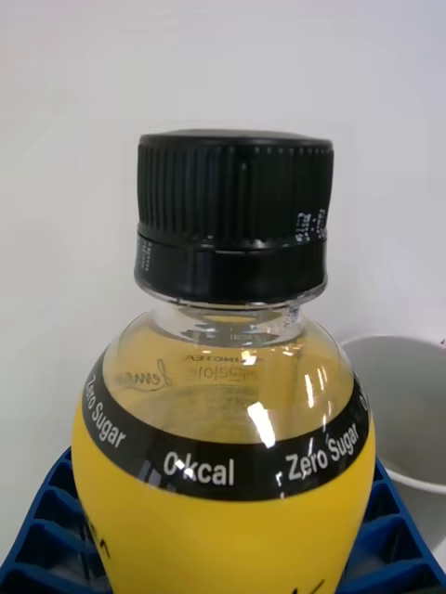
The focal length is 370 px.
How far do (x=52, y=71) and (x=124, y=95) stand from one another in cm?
5.8

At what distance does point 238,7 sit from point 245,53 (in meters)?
0.033

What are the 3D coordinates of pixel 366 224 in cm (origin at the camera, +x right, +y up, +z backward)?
(16.0, 8.3, -40.2)

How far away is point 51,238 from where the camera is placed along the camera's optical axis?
13.64 inches

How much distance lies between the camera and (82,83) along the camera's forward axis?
11.99 inches

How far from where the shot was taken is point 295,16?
0.313 meters

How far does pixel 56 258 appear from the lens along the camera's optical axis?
353 millimetres

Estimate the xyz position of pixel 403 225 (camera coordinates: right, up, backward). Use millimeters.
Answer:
(216, 88, -430)

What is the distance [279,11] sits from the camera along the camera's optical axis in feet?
1.017

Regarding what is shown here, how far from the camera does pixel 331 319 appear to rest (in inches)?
17.78

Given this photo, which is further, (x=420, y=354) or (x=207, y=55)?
(x=420, y=354)

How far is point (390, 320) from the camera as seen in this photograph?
0.500 meters

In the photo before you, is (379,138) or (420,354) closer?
(379,138)

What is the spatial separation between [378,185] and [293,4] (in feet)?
0.612

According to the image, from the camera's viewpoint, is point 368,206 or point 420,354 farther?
point 420,354

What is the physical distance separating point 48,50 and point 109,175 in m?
0.104

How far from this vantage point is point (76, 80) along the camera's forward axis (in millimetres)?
303

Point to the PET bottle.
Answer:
(224, 445)
